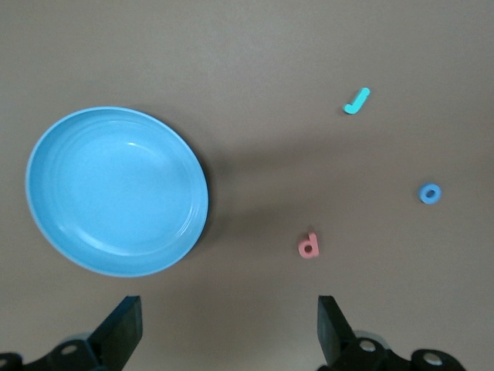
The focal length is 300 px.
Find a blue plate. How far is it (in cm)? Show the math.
Location: (117, 191)
Edge pixels: (52, 126), (182, 257)
Size in pixels = √((182 − 52)² + (257 − 126)²) = 185 px
Real size ≈ 19.7 cm
Depth = focal length × real size / size in pixels = 300 × 19.7 / 185 = 31.9 cm
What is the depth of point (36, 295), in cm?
38.8
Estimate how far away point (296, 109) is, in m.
0.334
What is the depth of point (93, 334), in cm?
11.6
